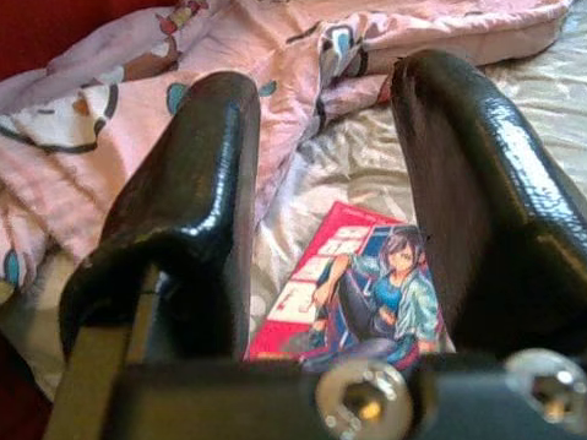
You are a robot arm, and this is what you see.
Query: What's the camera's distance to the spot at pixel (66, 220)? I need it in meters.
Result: 0.489
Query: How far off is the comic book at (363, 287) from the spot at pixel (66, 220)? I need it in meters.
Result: 0.294
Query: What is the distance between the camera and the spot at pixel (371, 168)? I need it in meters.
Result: 0.564
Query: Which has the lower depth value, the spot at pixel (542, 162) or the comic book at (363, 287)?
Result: spot at pixel (542, 162)
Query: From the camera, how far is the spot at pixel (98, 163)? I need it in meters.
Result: 0.513
